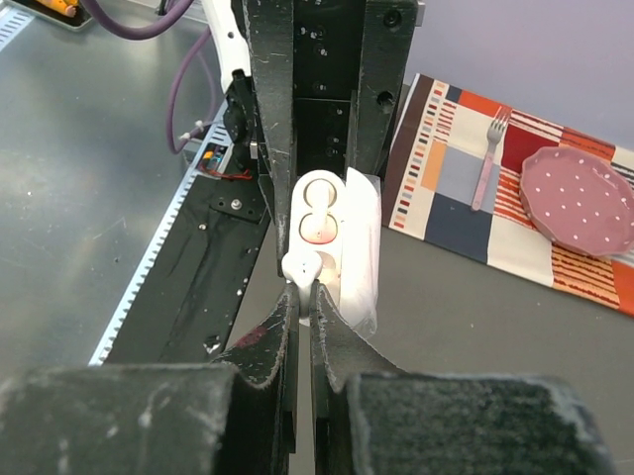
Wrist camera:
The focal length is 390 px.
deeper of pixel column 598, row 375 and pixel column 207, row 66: pixel column 207, row 66
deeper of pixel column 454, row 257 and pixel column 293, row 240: pixel column 454, row 257
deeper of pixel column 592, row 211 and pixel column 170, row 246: pixel column 592, row 211
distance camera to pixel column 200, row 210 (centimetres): 50.4
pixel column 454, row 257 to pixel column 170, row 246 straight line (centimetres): 37.3
